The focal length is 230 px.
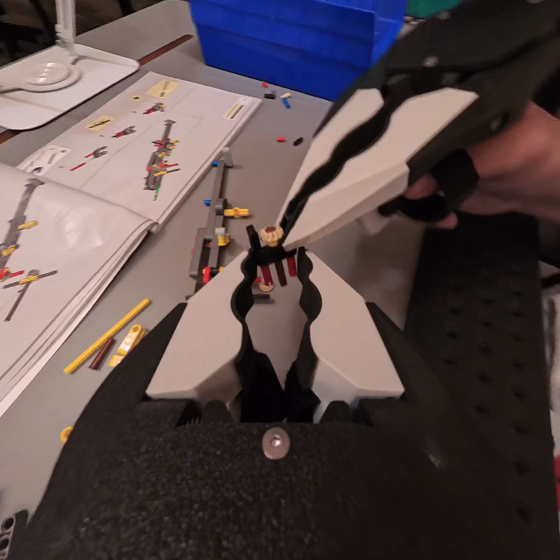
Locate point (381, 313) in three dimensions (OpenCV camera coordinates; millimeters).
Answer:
(39, 13, 91)

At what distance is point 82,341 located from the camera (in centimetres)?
18.3

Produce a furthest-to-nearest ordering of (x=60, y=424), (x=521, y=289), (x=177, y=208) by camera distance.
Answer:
(x=177, y=208) → (x=521, y=289) → (x=60, y=424)

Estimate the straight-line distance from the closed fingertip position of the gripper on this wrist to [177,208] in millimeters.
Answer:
160

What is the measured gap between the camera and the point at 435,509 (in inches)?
1.62

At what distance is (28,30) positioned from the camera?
5.000 feet

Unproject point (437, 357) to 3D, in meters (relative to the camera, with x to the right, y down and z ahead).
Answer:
(0.113, 0.056, 0.169)

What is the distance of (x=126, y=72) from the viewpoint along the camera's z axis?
0.376m

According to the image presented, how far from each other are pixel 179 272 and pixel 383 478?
0.208m

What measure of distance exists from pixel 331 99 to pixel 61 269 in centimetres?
41.3

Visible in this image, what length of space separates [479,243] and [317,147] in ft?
0.629

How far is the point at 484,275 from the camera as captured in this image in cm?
20.3

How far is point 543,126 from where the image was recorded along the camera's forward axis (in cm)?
11.7

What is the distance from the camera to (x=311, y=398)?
0.529ft

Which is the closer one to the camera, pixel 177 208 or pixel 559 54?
pixel 559 54

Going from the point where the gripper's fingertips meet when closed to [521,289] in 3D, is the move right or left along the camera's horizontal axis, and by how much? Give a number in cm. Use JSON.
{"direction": "right", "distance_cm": 20.3}

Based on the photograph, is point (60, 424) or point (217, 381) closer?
point (217, 381)

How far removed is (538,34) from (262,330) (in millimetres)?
206

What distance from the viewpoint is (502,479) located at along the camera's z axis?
137mm

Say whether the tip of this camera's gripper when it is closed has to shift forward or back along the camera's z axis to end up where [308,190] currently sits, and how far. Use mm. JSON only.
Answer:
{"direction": "back", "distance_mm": 27}

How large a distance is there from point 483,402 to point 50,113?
1.839 ft

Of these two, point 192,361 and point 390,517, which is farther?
point 192,361

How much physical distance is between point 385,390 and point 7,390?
0.245m

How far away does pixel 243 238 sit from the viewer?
0.774ft

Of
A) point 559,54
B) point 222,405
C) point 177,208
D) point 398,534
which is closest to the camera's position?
point 398,534

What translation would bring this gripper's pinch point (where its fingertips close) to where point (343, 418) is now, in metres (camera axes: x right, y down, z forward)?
(0.015, 0.048, -0.095)

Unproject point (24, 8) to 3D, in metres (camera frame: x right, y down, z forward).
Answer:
(-2.216, -2.358, 2.037)
